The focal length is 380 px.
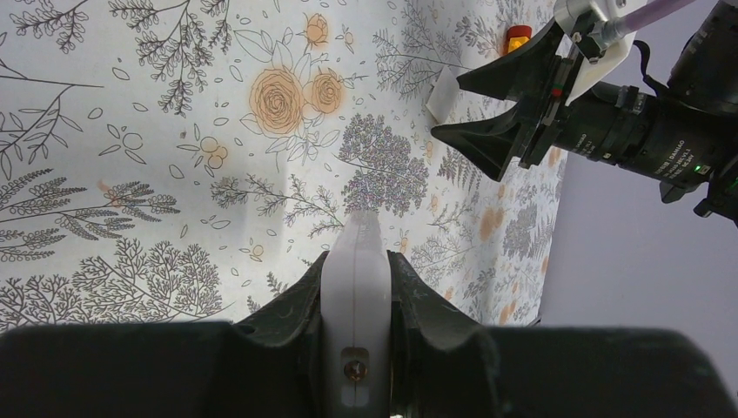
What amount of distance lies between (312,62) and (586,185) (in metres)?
0.729

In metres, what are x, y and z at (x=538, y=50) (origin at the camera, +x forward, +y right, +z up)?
(0.297, 0.134, 0.129)

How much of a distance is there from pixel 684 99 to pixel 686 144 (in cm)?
3.1

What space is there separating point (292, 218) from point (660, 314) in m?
0.791

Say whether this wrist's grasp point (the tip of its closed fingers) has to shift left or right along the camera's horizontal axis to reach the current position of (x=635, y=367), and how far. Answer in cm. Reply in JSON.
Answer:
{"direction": "right", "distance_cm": 2.6}

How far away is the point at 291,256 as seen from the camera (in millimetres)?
258

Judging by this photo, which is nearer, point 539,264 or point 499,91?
point 499,91

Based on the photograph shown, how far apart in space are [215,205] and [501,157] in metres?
0.235

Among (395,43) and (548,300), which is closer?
(395,43)

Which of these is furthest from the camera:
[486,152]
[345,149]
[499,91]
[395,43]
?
[499,91]

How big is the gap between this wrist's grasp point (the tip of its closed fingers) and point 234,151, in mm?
111

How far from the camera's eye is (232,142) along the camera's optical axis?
210 mm

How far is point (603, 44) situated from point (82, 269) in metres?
0.298

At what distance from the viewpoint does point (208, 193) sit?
0.205m

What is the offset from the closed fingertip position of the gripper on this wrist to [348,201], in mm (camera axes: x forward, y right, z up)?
(143, -15, 28)

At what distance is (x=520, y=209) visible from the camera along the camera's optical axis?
610 millimetres

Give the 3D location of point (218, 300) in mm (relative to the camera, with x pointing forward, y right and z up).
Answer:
(221, -91, -52)

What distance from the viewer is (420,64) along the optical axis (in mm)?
331

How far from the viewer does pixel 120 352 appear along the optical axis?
0.033 meters

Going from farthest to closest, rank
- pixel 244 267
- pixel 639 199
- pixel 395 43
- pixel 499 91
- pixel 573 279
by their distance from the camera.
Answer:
pixel 573 279, pixel 639 199, pixel 499 91, pixel 395 43, pixel 244 267

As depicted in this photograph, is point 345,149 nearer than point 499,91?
Yes

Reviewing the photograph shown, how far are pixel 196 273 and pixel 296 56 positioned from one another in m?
0.143

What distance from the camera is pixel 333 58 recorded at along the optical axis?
0.836ft

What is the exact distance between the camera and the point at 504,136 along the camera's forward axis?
0.298m

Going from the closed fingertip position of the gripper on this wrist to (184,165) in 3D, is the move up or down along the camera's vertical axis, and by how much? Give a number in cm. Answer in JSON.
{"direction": "up", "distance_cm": 4.3}

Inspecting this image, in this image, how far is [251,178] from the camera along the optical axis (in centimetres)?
22.3

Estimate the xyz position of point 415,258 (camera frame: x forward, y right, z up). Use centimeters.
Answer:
(38.4, 4.6, -4.6)
